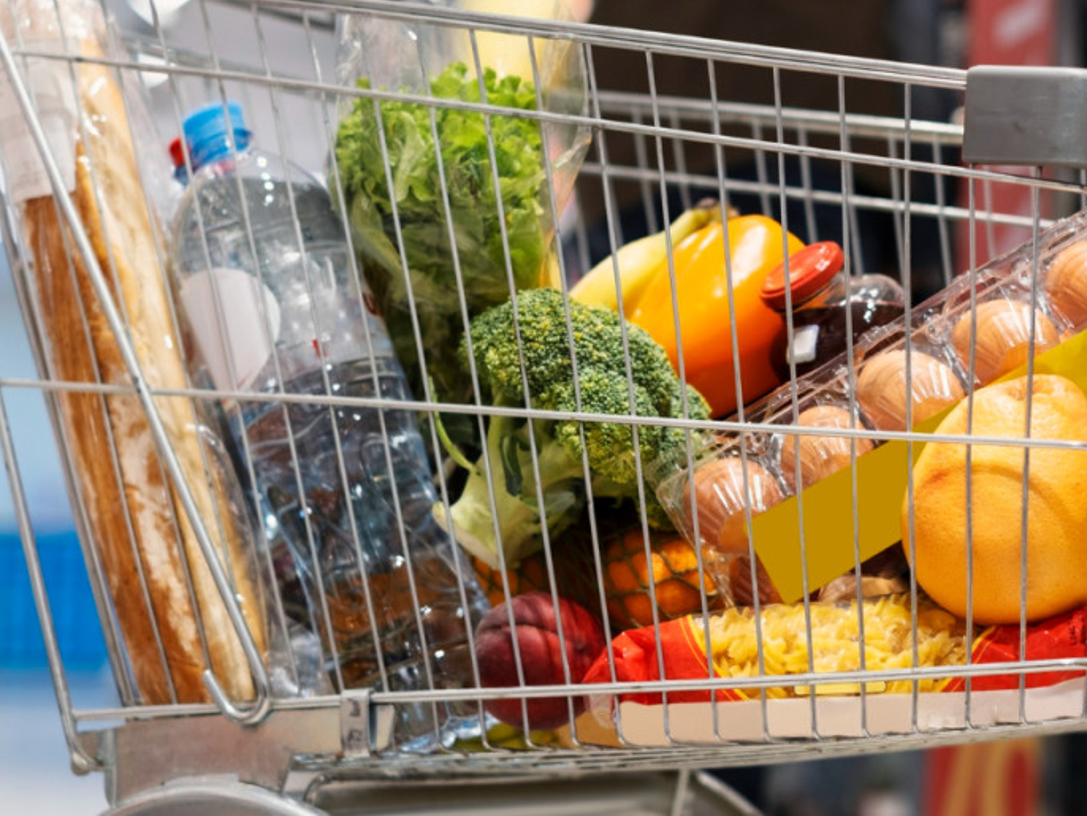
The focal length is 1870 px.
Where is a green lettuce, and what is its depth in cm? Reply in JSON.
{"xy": [453, 227], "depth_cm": 94.2}
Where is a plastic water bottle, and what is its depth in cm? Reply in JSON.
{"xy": [320, 449], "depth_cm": 95.5}
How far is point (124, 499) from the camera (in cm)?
91.9
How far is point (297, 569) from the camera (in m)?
0.955
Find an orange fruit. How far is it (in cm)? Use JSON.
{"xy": [1016, 506], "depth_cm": 87.3}
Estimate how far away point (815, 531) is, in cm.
88.7
